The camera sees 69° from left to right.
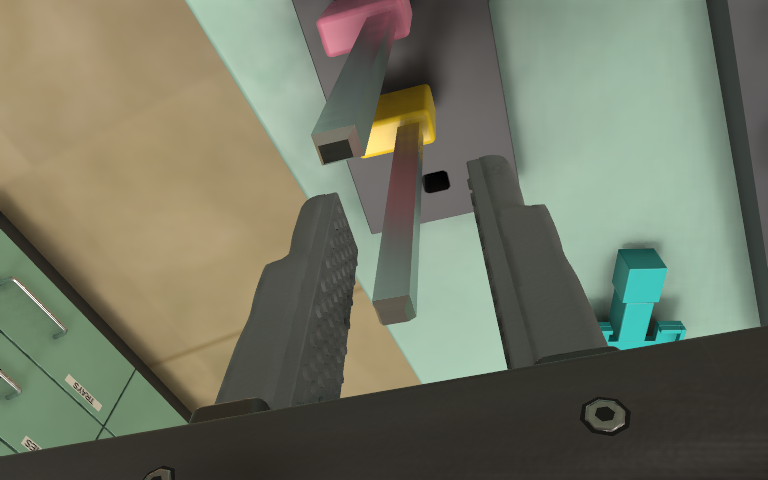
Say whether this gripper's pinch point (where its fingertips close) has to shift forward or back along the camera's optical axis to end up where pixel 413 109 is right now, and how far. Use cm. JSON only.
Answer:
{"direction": "forward", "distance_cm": 4.7}

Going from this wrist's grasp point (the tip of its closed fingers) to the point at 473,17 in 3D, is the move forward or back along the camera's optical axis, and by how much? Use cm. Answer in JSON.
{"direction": "forward", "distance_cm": 5.7}

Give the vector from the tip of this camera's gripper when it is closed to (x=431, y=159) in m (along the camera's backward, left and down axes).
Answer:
(-0.088, -0.013, -0.026)

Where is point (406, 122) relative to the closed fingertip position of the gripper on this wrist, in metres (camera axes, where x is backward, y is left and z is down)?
(-0.045, -0.001, -0.033)

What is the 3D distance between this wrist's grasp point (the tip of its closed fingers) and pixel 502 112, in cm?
9.7

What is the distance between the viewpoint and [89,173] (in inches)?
48.82

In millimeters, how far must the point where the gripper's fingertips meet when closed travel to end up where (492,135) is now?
97

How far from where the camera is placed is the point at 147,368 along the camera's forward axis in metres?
1.550

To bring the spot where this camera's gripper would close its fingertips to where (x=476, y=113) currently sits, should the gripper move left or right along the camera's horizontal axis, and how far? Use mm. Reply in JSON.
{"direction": "right", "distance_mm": 31}

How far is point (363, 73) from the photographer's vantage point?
0.123 metres

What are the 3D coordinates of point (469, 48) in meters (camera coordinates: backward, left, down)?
(-0.216, -0.033, -0.073)

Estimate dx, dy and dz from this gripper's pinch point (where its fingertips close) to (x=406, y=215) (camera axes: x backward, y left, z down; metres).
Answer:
(0.009, 0.001, 0.002)

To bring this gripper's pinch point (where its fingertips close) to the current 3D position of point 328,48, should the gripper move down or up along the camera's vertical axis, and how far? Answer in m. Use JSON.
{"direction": "up", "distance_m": 0.055}

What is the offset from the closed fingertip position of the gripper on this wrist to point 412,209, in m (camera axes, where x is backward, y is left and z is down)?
(0.007, 0.000, 0.001)

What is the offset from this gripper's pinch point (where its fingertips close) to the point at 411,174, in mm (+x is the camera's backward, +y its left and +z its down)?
(-11, -1, -10)

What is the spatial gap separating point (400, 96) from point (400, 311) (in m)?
0.122

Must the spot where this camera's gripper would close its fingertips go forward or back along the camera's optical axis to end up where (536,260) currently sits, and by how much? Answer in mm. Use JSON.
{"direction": "back", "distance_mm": 51}

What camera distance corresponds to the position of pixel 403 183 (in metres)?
0.160
